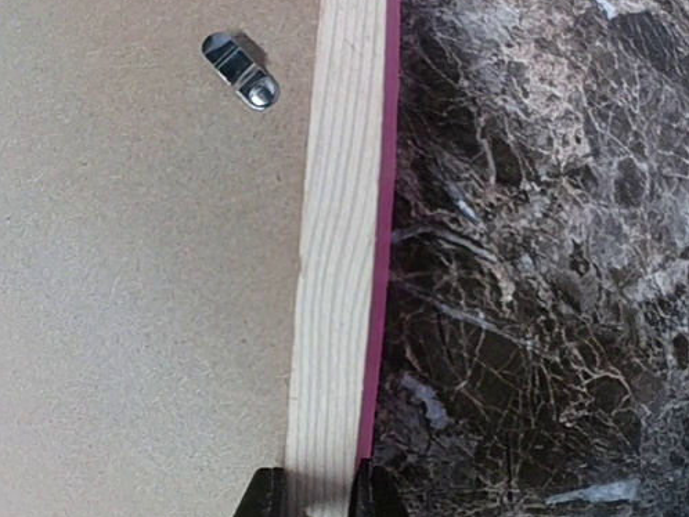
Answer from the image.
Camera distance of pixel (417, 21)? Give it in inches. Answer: 4.1 in, roughly.
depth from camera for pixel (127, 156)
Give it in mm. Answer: Maybe 109 mm.
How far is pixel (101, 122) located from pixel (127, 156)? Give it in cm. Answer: Roughly 1.5 cm.
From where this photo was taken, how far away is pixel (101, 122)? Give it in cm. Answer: Estimated at 11.1 cm.
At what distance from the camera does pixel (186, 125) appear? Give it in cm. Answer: 10.7 cm from the camera.
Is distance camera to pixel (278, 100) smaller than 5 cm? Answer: no
